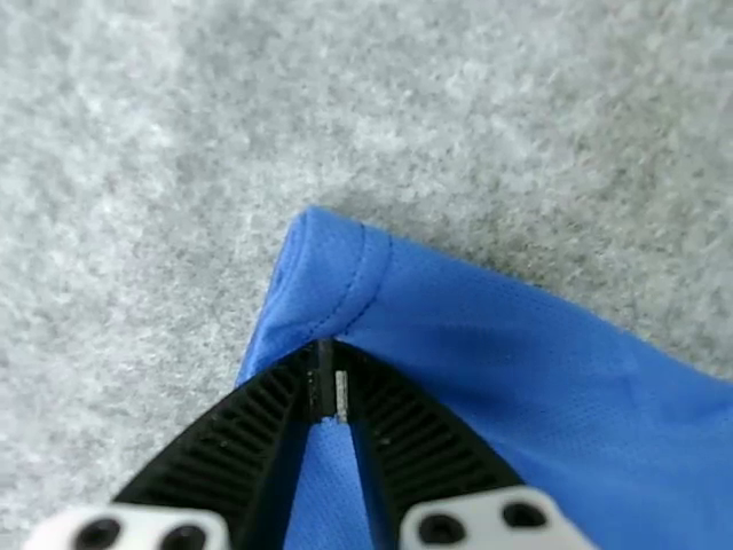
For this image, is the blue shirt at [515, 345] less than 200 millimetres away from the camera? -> Yep.
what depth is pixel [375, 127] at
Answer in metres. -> Approximately 0.102 metres.
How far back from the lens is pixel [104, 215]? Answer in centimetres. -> Approximately 10.7 centimetres.
